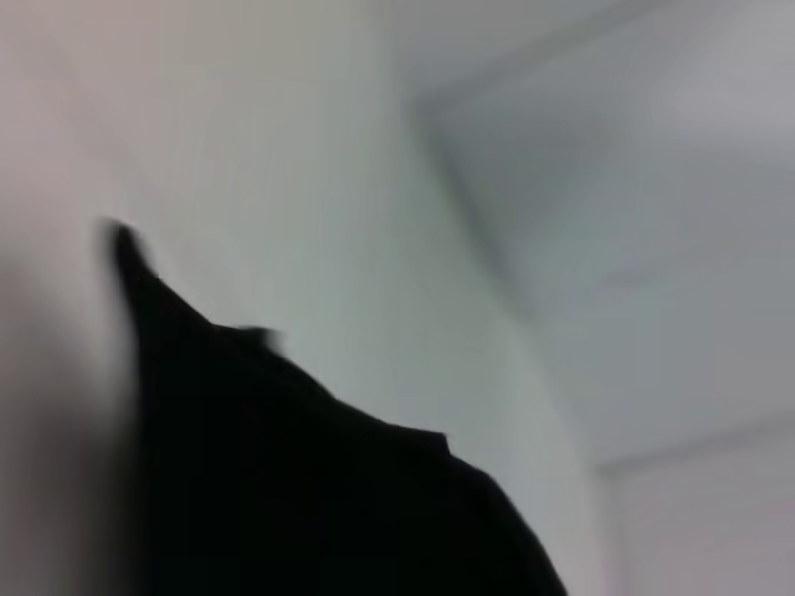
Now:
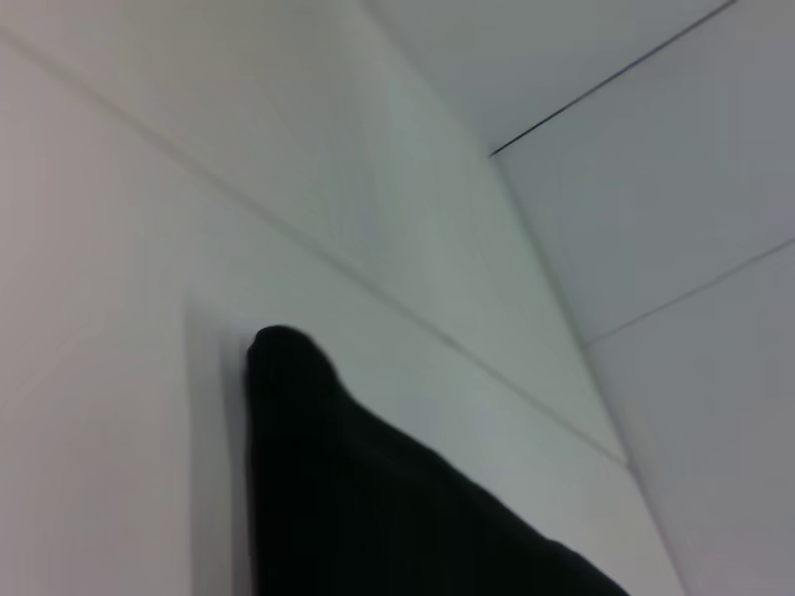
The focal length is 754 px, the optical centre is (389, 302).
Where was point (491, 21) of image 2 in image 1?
[644, 374]
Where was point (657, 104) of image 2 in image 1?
[791, 485]
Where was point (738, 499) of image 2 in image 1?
out of view
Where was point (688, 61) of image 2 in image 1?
out of view
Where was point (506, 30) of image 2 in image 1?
[656, 384]
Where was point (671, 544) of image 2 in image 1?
out of view
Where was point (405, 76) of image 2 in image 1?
[558, 404]
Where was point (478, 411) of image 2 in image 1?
out of view
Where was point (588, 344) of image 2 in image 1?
out of view
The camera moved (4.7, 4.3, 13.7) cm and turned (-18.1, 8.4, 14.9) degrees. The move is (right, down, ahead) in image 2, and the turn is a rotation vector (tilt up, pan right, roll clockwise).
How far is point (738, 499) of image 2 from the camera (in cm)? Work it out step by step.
Same point in image 1: out of view, so can't triangulate
Estimated depth ≈ 87.9 cm
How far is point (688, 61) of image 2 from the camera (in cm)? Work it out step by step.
Same point in image 1: out of view, so can't triangulate
Estimated depth ≈ 109.5 cm
